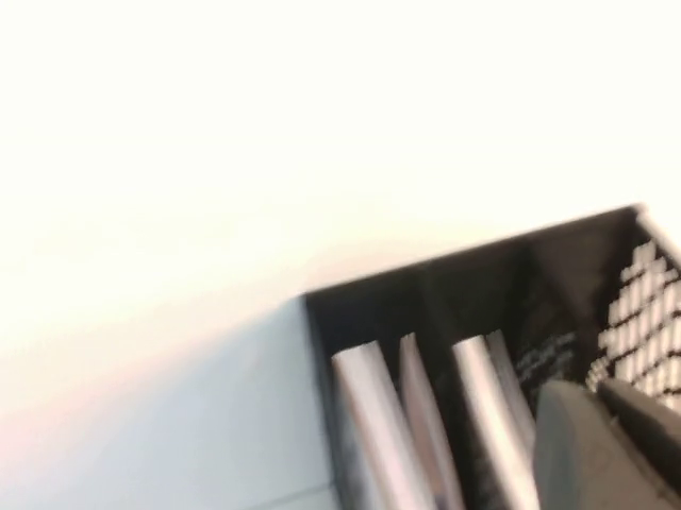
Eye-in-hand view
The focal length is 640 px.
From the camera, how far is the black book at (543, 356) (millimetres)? 517
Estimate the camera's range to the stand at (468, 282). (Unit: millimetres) 513
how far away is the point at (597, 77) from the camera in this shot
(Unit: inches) 18.7
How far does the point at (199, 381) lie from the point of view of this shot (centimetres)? 52.3
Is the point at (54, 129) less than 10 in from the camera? No.
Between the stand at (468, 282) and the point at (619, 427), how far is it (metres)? 0.425
